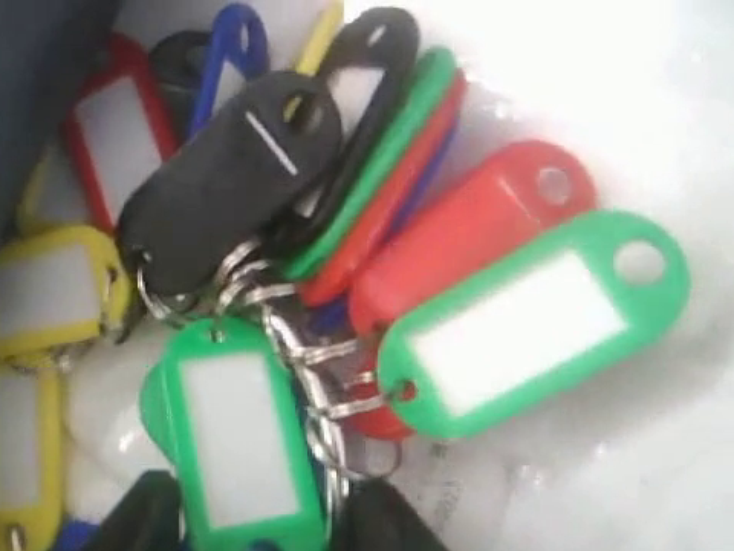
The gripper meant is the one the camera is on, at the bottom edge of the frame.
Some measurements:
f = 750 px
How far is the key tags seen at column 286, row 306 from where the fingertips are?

0.039 meters

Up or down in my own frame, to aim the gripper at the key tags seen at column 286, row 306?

up

